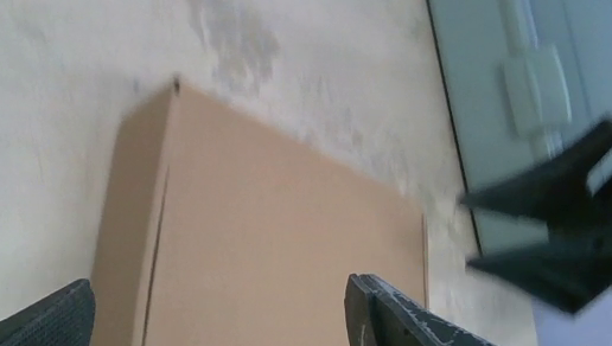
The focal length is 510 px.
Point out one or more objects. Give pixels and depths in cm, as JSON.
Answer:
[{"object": "box", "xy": [266, 266], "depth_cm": 29.4}, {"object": "bin", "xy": [550, 52], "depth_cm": 57.9}]

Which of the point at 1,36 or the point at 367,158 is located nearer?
the point at 1,36

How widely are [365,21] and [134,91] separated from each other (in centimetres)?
32.1

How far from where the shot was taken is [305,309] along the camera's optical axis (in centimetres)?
31.0

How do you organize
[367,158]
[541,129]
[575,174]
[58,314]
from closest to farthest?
[58,314] < [575,174] < [367,158] < [541,129]

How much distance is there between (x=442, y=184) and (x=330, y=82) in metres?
0.215

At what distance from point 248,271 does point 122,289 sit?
0.072 m

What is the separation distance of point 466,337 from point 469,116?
590mm

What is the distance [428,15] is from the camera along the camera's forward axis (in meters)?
0.694

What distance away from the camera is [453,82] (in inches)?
26.41

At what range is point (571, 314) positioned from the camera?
373mm

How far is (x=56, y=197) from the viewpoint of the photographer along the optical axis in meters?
0.269

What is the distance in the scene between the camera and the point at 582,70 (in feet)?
1.896

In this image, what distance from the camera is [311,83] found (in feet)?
1.541

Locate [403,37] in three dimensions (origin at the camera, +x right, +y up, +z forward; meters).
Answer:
(0.115, 0.161, 0.631)

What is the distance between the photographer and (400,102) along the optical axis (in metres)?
0.589

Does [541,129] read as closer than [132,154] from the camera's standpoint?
No

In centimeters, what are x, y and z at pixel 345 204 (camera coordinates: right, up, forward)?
(2.7, -2.3, 36.7)
